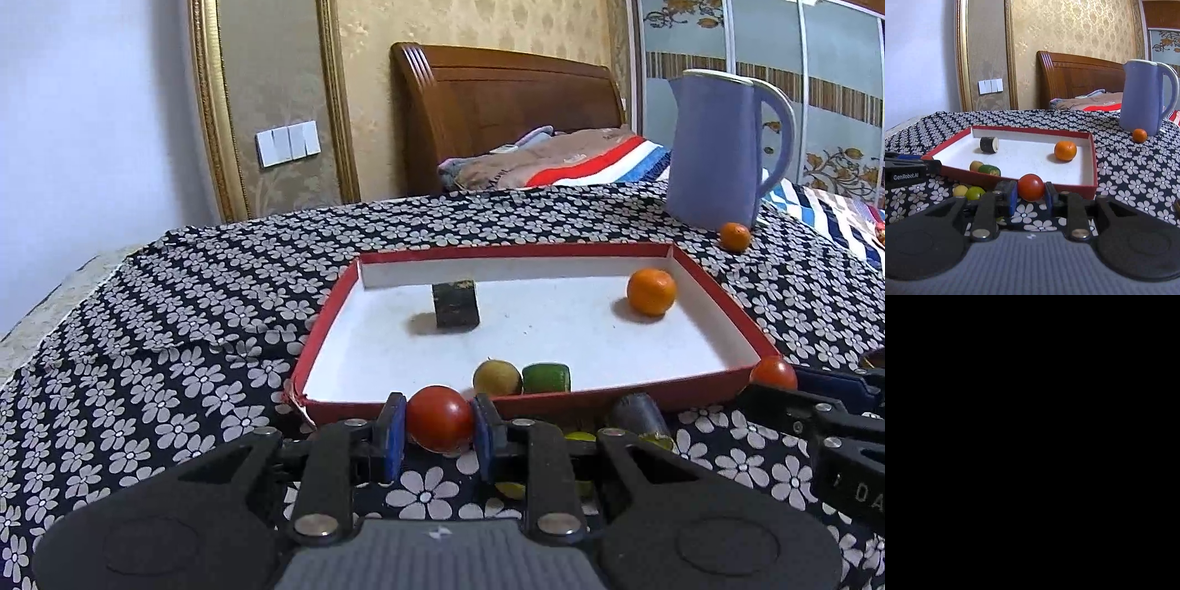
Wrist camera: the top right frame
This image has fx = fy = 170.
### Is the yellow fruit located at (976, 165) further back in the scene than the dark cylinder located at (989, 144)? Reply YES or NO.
NO

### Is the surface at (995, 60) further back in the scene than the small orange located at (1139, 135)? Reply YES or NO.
YES

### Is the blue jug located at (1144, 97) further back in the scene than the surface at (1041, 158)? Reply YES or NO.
YES

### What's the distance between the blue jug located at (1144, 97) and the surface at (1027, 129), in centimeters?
Somewhere around 36.8 centimeters.

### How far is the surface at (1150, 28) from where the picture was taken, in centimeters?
215.0 centimeters or so.

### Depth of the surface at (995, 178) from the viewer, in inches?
It's roughly 9.6 inches from the lens.

